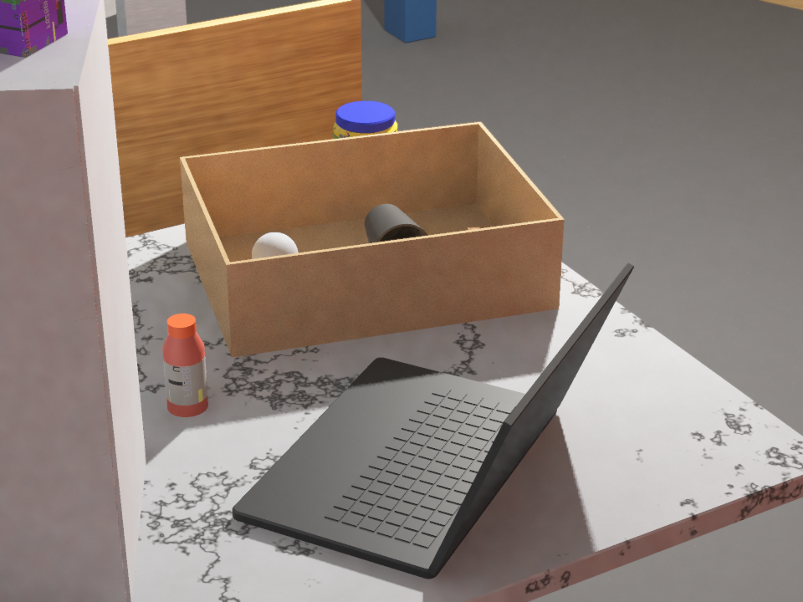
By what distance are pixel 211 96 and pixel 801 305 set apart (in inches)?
59.57

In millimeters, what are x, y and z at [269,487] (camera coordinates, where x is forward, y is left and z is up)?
(1633, 131, -186)

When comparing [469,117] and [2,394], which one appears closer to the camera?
[2,394]

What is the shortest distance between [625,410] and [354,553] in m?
0.385

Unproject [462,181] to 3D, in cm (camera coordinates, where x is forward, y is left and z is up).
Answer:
(219.4, -8.1, 15.9)

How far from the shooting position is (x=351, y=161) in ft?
6.995

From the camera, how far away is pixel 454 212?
2192 mm

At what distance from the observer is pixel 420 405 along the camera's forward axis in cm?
176.4

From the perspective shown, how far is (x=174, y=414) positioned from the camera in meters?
1.768

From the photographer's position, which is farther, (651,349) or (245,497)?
(651,349)

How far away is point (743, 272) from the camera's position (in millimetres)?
3484

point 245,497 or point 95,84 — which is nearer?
point 95,84

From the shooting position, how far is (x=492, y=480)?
1.519 meters

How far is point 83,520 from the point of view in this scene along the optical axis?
4.713ft

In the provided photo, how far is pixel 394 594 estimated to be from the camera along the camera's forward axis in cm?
150.8

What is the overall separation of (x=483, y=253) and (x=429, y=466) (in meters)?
0.334

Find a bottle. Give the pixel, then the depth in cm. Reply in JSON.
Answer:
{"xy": [185, 368], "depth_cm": 173.6}

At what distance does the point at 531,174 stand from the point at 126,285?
2441mm
